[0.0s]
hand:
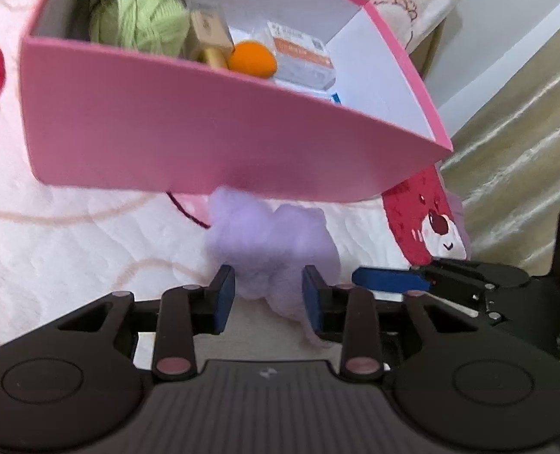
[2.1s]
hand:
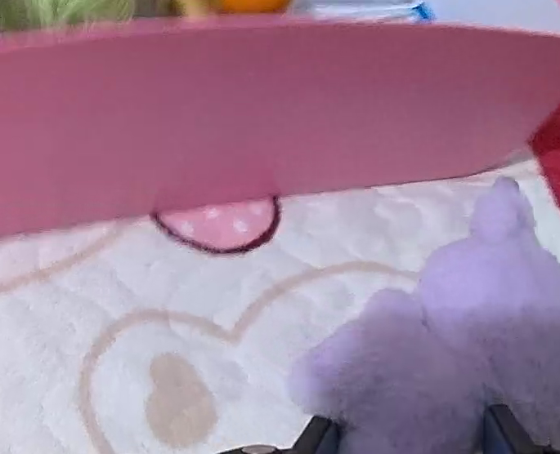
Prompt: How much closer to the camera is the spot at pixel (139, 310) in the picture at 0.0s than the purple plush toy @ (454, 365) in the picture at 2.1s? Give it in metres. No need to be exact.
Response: 0.06

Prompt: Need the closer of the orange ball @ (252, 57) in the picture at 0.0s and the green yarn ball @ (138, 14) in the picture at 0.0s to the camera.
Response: green yarn ball

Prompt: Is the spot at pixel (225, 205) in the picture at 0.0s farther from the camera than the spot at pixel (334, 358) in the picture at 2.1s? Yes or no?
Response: Yes

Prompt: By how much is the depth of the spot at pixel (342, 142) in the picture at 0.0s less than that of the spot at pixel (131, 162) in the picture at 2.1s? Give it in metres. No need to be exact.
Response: 0.05

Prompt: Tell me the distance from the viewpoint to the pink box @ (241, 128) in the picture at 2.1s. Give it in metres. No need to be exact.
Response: 0.23

